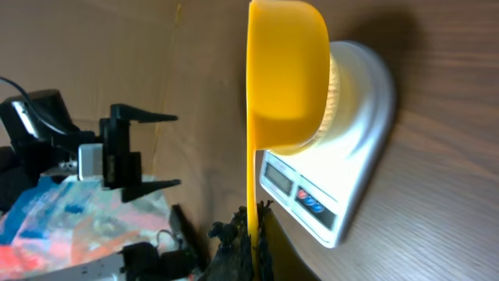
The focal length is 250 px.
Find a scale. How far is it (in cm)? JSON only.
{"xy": [314, 180], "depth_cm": 29.9}
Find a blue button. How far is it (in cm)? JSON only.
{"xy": [309, 201], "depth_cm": 30.8}
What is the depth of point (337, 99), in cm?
21.0
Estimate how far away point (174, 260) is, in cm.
55.9
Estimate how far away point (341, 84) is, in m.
0.215
